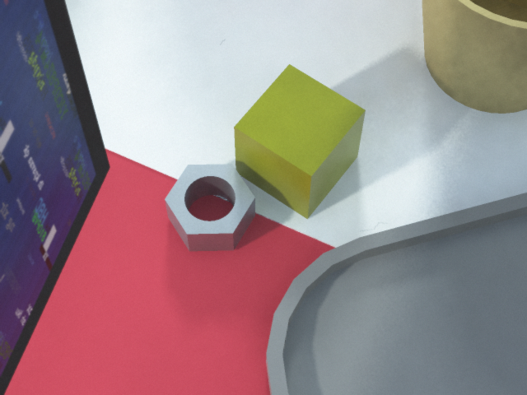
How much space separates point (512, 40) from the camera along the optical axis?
15.24 inches

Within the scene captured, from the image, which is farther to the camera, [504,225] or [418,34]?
[418,34]

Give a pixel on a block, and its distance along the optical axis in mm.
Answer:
[298, 140], 402 mm

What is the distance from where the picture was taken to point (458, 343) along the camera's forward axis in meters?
0.399

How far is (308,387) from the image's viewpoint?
39.1cm

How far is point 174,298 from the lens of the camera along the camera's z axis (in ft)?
1.353

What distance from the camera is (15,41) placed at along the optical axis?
22.9cm

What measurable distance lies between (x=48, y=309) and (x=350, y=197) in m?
0.135

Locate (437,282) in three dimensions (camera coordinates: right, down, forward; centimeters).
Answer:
(7.1, 3.5, 41.1)

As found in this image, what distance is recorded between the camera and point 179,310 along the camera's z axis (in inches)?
16.13

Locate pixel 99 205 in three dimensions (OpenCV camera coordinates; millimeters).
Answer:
(-70, 3, 432)

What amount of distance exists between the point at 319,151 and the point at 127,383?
0.118 metres

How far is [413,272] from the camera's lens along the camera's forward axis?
413 millimetres

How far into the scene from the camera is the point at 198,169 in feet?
1.376

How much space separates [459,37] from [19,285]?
0.214m

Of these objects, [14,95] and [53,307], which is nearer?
[14,95]

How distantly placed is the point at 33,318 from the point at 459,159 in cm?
21.7

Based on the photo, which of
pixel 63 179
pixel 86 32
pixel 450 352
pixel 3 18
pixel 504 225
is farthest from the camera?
pixel 86 32
